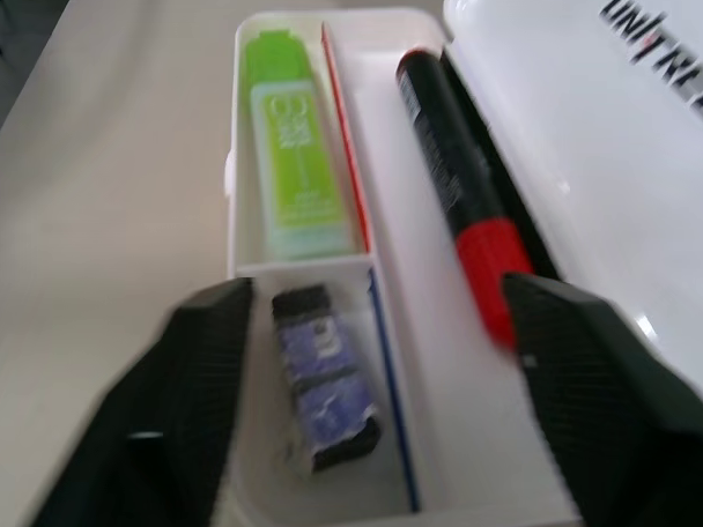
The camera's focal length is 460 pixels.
Is the spot at (98, 261) set back farther from the camera than the spot at (606, 258)? Reply YES or NO. Answer: YES
Tell me the distance from the camera to the small dark block located at (322, 373). (Unit: centimetres) Answer: 11.3 centimeters
depth from camera for the spot at (352, 391)
(Unit: centimetres) Answer: 11.0 centimeters
What depth would a depth sensor at the camera report for the spot at (638, 128)? (Unit: centimetres) Answer: 12.4 centimeters
Given the spot at (349, 109) and the spot at (394, 228), return the one farther from the camera. Answer: The spot at (349, 109)
What depth would a depth sensor at the camera report for the spot at (165, 121)? (Unit: centimetres) Answer: 19.3 centimeters
distance the small dark block located at (322, 373) and the spot at (352, 391)
(Unit: centimetres) Answer: 0.9 centimeters
